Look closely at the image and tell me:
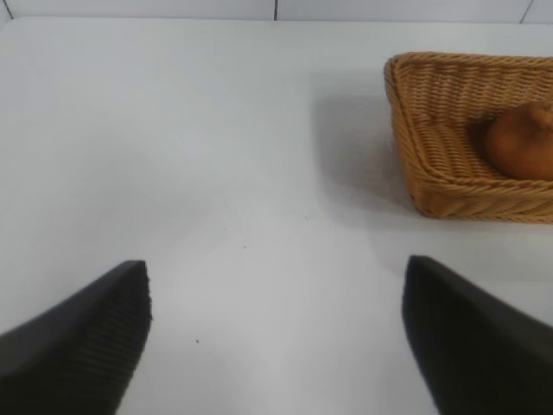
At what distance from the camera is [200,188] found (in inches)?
18.28

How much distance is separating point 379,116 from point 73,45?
1.399ft

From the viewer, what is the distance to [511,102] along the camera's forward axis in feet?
1.754

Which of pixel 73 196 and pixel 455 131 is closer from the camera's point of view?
pixel 73 196

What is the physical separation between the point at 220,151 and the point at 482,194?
0.271 metres

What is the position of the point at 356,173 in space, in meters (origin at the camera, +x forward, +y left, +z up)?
(0.489, -0.082, 0.024)

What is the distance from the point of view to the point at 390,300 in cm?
39.0

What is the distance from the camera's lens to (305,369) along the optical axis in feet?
1.134

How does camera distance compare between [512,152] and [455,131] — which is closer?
[512,152]

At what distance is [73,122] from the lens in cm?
51.7

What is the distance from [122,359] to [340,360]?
10.88 inches

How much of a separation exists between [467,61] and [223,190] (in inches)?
12.25

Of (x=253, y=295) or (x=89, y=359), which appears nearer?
(x=89, y=359)

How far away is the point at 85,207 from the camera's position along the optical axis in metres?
0.440

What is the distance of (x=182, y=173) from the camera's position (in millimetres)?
476

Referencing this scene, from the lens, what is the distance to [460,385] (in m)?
0.092

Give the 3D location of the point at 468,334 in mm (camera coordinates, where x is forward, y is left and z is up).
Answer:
(88, -37, -27)

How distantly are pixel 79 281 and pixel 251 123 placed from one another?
25.7 cm

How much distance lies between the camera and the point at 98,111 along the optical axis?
532 millimetres

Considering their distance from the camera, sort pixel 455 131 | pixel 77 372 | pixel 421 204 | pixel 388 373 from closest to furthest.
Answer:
pixel 77 372, pixel 388 373, pixel 421 204, pixel 455 131

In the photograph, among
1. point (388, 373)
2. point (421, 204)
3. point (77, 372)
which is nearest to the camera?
point (77, 372)

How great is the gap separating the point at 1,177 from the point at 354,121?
0.391 m

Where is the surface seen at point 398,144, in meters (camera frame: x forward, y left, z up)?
(0.436, -0.114, 0.049)
